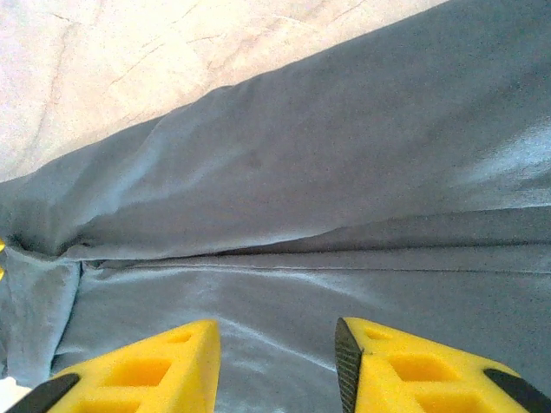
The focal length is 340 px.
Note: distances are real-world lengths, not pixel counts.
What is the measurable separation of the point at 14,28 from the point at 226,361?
1.100 feet

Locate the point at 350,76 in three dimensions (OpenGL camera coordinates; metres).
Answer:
(0.039, 0.067, -0.177)

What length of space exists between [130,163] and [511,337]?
24.9 cm

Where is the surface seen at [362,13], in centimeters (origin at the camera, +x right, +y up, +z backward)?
(4.3, 9.6, -16.8)

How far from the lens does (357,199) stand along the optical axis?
7.40 inches

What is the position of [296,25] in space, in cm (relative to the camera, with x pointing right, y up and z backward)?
(1.1, 9.8, -18.4)

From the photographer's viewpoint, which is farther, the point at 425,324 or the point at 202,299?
the point at 202,299

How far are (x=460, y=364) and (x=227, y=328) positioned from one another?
0.681 feet

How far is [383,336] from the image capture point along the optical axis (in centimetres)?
7.8

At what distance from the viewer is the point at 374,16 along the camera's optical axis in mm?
166

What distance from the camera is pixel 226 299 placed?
24.6cm

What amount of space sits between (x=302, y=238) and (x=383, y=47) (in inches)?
4.38

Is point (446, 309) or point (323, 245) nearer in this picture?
point (446, 309)

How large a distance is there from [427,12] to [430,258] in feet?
0.389

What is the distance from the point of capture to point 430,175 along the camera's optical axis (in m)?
0.169

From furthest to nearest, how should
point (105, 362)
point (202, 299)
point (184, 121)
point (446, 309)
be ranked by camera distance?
point (202, 299) → point (184, 121) → point (446, 309) → point (105, 362)

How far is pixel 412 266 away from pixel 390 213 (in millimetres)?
31

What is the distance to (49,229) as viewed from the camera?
0.990ft

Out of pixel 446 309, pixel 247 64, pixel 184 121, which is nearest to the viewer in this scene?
pixel 446 309

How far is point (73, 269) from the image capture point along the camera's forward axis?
298 millimetres

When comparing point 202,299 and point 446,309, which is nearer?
point 446,309

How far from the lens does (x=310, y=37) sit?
18.2 cm

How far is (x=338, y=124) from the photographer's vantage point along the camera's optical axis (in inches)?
7.25
